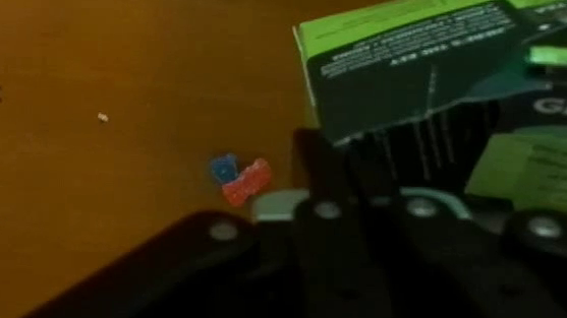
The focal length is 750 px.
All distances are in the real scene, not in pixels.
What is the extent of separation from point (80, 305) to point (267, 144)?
0.263 metres

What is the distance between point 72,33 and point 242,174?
4.18 inches

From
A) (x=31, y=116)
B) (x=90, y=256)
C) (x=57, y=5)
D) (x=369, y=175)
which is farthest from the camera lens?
(x=90, y=256)

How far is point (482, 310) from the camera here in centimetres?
10.0

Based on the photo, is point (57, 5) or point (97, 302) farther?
point (57, 5)

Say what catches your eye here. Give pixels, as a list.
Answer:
- box (418, 57)

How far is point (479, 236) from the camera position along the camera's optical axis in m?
0.127

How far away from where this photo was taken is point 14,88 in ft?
1.118

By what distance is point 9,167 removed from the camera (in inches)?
14.06

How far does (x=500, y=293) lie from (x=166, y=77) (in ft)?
0.856

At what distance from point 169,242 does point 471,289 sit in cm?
4.5

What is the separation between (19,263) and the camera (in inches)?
14.94

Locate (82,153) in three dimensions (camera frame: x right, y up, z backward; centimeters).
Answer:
(-9.8, 0.2, -35.7)

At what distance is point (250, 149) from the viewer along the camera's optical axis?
0.363 m

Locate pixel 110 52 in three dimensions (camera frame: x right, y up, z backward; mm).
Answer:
(-80, 50, -338)

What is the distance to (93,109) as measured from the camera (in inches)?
13.71

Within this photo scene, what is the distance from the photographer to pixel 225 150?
1.189 feet

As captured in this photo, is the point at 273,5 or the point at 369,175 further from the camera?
the point at 273,5
